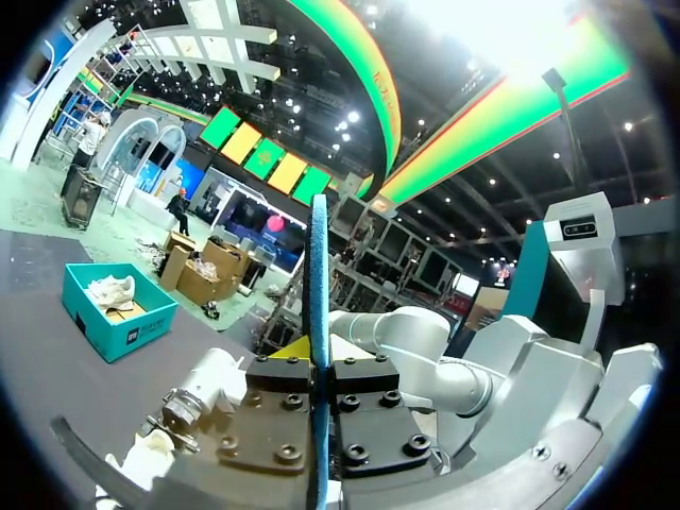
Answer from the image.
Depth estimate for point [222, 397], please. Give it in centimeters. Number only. 41.7
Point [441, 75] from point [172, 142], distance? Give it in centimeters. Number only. 660.1
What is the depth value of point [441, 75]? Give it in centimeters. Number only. 296.8
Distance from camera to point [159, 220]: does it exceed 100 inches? Yes.
